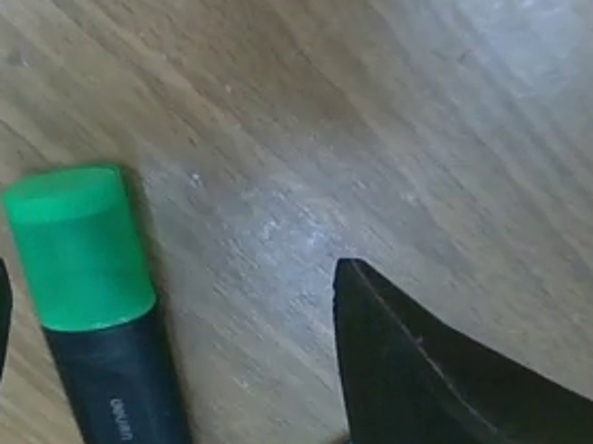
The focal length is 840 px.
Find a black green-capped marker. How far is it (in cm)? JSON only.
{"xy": [71, 216], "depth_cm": 17.1}
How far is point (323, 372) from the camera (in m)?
0.20
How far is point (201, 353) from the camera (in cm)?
20.1
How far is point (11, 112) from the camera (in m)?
0.18
